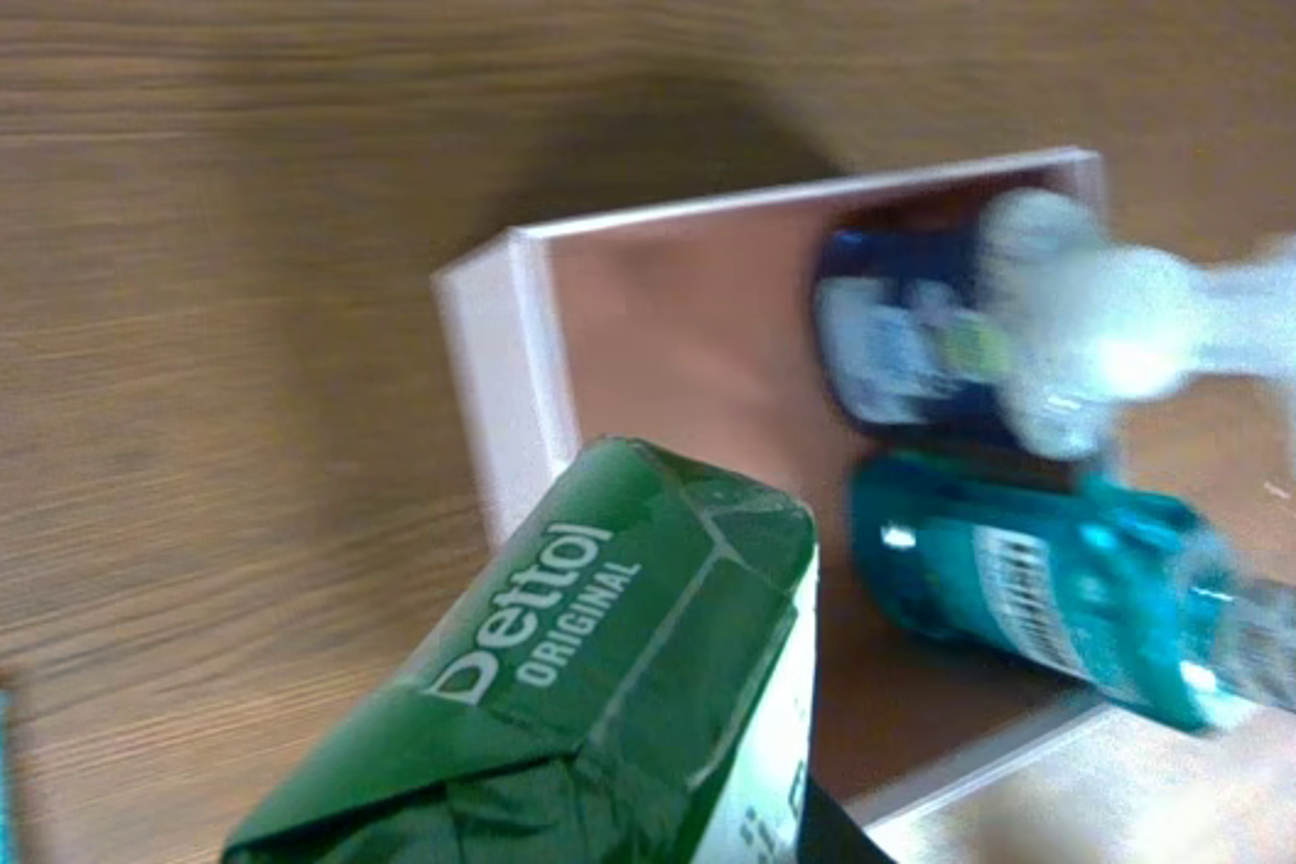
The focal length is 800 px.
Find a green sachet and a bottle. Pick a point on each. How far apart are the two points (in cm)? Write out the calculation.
Green sachet: pixel (578, 744), depth: about 6.4 cm
Bottle: pixel (1086, 578), depth: about 24.0 cm
Offset in the image plane: about 15.3 cm
Depth offset = 24.0 - 6.4 = 17.6 cm
Distance = sqrt(offset in the image plane^2 + depth offset^2) = sqrt(15.3^2 + 17.6^2) = 23.3 cm
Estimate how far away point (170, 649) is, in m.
0.25
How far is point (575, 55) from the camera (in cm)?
28.2
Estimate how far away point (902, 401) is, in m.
0.29
